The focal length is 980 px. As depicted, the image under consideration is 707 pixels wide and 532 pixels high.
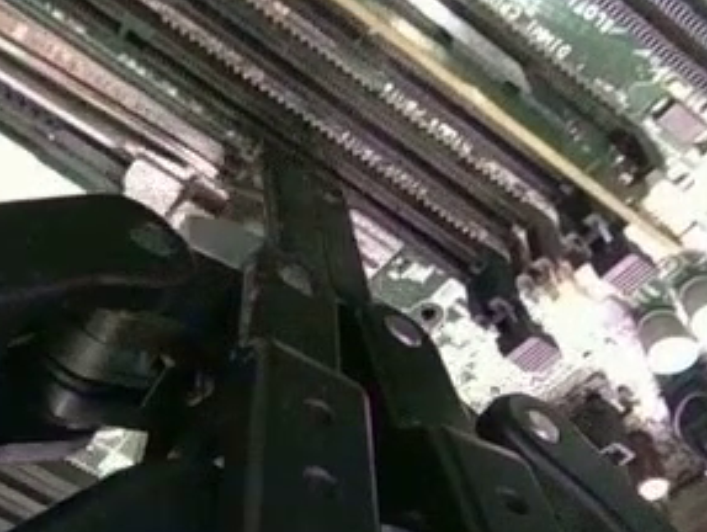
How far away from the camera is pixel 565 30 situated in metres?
0.151

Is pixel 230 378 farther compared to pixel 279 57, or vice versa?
pixel 279 57

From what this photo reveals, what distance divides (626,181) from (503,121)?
20 millimetres

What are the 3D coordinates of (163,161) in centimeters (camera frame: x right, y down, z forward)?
(-3.1, -1.7, 15.8)

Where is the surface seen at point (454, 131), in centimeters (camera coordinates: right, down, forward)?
(1.5, -2.1, 15.8)

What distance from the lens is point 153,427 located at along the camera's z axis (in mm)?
111

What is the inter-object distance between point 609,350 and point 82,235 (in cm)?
11.5

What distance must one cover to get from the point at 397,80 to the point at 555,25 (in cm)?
2.4

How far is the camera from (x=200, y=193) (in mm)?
162

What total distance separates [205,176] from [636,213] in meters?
0.067

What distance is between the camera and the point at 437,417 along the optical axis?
0.370 feet

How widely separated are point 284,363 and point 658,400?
11.7cm

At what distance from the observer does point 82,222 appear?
0.106m

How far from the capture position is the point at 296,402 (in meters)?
0.092

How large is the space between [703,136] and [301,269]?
0.074 m

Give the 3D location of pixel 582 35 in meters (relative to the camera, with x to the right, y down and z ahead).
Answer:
(0.034, -0.035, 0.151)

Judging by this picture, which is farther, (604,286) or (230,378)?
(604,286)

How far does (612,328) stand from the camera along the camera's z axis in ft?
0.604

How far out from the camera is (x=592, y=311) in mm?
159

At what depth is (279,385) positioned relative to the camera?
0.093 meters

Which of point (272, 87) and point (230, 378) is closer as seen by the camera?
point (230, 378)
